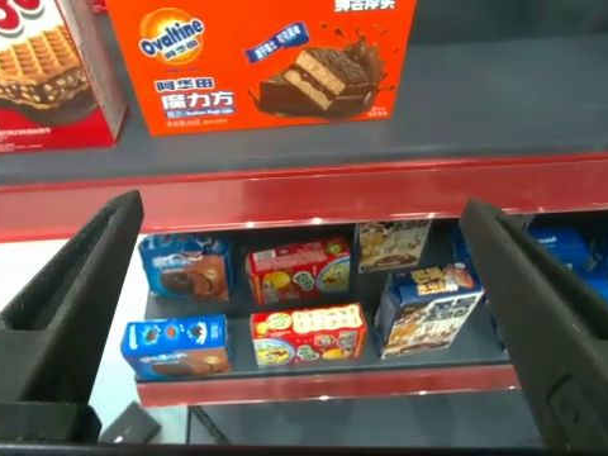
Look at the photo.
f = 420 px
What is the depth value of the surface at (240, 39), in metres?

0.222 metres

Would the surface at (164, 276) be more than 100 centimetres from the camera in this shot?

no

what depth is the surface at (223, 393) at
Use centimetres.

55.2 centimetres

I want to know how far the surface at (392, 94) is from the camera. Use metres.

0.263 metres

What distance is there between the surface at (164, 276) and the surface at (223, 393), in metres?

0.182 metres

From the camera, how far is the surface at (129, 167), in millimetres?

244 millimetres

